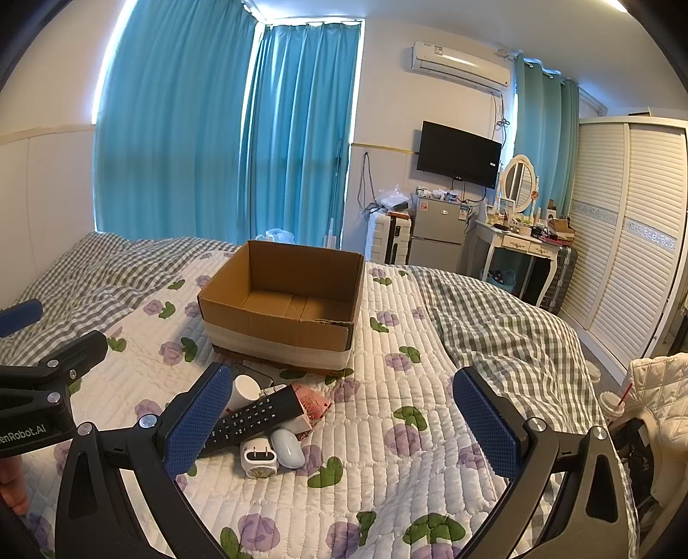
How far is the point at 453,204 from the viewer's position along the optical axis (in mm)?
1717

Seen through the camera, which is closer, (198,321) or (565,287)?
(198,321)

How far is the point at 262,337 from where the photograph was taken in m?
0.330

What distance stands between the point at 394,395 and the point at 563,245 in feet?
7.368

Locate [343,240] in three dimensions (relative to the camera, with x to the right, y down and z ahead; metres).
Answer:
(-0.004, -0.424, 2.292)

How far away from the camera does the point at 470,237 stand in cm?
199.6

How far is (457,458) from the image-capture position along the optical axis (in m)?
0.195

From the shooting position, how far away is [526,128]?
1.601 meters

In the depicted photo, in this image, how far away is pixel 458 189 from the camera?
6.477 ft

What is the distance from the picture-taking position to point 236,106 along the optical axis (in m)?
1.607

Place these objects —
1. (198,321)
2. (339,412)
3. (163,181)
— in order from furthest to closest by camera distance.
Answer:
(163,181)
(198,321)
(339,412)

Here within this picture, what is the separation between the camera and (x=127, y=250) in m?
0.504

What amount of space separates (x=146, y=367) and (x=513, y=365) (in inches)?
20.64

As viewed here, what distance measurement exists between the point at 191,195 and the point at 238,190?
0.736m

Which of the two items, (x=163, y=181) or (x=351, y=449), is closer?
(x=351, y=449)

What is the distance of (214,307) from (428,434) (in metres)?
0.309

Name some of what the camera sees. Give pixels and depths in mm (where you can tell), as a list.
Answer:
- wardrobe (624, 237)
- black remote (254, 419): 250 mm
- pink packet (312, 406): 325 mm
- open empty cardboard box (280, 310)
- pale blue case (288, 447): 246 mm
- white plug charger (258, 460): 220 mm

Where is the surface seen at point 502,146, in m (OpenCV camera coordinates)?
(1.379, -1.238, 1.759)
